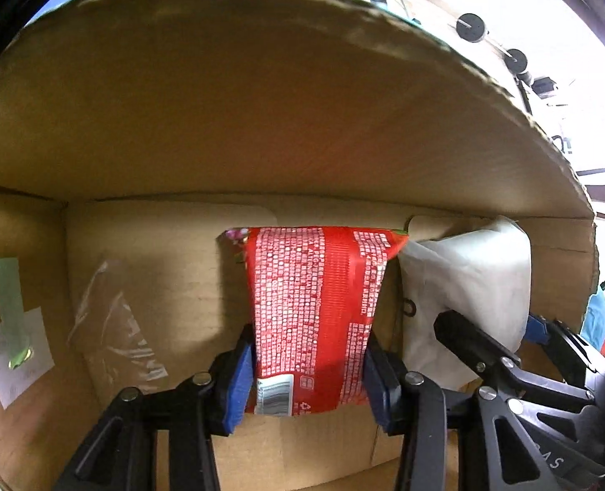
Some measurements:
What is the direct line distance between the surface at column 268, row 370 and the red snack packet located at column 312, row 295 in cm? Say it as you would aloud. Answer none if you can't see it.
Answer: Four centimetres.
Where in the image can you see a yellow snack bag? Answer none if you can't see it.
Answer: none
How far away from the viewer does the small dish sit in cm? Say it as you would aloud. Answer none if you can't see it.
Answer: none
